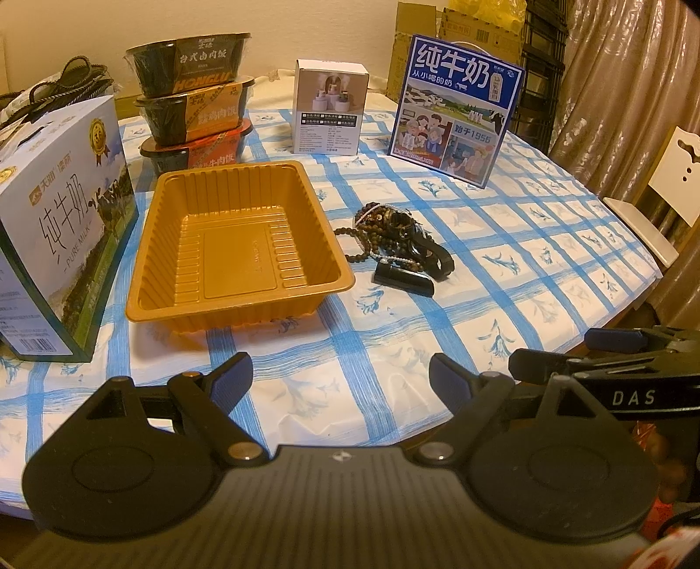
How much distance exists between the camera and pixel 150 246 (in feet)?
1.018

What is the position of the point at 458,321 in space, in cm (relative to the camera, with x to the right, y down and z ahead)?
(14.0, 5.2, 36.6)

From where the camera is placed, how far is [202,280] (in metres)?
0.367

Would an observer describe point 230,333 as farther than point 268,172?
No

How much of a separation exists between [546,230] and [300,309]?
1.742ft

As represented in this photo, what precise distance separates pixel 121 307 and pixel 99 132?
21.6 cm

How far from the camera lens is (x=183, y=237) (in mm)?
414

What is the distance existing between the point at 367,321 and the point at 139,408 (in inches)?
11.62

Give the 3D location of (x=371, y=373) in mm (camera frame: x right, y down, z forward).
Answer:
(29, 93, 306)

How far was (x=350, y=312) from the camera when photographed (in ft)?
1.171

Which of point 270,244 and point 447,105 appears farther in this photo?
point 447,105

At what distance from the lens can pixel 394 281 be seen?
392 millimetres

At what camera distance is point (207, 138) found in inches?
18.47

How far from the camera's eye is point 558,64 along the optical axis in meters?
1.339

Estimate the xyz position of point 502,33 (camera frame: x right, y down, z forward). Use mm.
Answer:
(566, -856, 794)

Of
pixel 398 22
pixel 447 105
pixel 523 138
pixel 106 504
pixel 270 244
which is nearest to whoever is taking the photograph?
pixel 106 504

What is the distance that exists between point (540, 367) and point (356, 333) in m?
0.210

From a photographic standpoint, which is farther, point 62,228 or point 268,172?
point 268,172

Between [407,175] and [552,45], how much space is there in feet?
5.830

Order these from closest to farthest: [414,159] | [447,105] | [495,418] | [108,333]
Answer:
[495,418], [108,333], [447,105], [414,159]

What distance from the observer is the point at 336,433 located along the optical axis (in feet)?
0.852

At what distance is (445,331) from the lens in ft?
1.160

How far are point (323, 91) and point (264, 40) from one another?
844 mm
